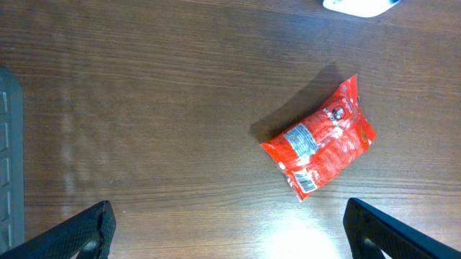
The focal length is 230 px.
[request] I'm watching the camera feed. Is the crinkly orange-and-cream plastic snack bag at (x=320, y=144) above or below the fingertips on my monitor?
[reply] Above
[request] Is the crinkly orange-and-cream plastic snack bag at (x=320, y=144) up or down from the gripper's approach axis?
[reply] Down
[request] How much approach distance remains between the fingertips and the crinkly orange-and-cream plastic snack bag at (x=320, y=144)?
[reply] 7.9 inches
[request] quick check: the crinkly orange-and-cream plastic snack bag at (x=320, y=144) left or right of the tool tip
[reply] Right
